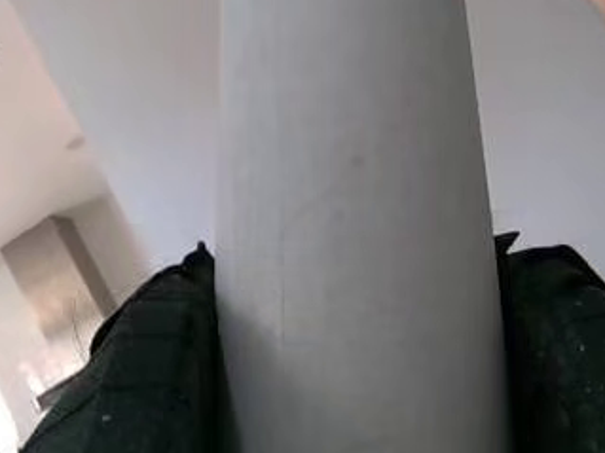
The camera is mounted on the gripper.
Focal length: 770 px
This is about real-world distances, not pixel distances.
Query: what is distance between the point at (363,385) and the point at (401,287)
A rough figure will do.
Result: 1 cm
Query: Depth reading at the point at (251,71)?
1. 3 cm
2. 9 cm
3. 5 cm
4. 15 cm
Result: 2
Query: The point at (401,287) — depth?
1. 8 cm
2. 5 cm
3. 12 cm
Result: 1
Query: What is the direct line distance between the point at (36,442) and the point at (251,71)?
1. 4 cm
2. 20 cm
3. 44 cm
4. 10 cm
Result: 1
Query: how far away is the point at (539,321) from the camera in this shot
1. 1 cm
2. 4 cm
3. 2 cm
4. 8 cm
Result: 4
Query: What distance is the point at (439,33) from the camera at?
1. 28 cm
2. 16 cm
3. 9 cm
Result: 3
